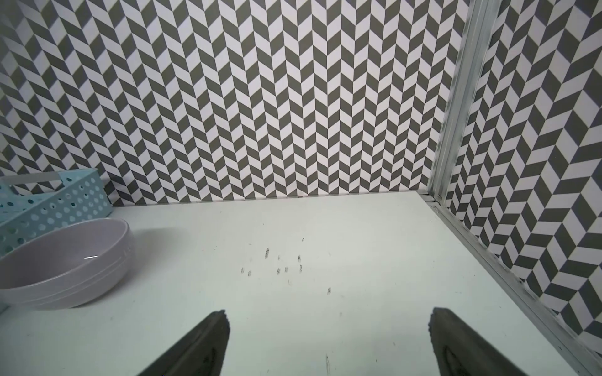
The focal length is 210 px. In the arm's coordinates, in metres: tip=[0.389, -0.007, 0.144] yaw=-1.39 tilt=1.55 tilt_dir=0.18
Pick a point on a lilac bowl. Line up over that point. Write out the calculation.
Lilac bowl: at (65, 260)
Spot straight below the gripper: below the picture
Gap right in the picture ≈ -0.348 m
Gap up in the picture ≈ 0.154 m
Picture right, in the arm's axes = (cos(yaw), sin(yaw)) = (cos(-1.39), sin(-1.39)) = (0.180, -0.984)
Picture up, in the arm's axes = (-sin(yaw), cos(yaw)) = (0.984, 0.180)
Move = gap right × picture right + gap up × picture up = -0.348 × (0.180, -0.984) + 0.154 × (0.984, 0.180) = (0.089, 0.370) m
Target = tip + move = (0.389, -0.007) + (0.089, 0.370) = (0.478, 0.363) m
Distance to move = √(0.089² + 0.370²) = 0.381 m
Lined up before the move (within 0.02 m)? 0.381 ≥ 0.02, so no
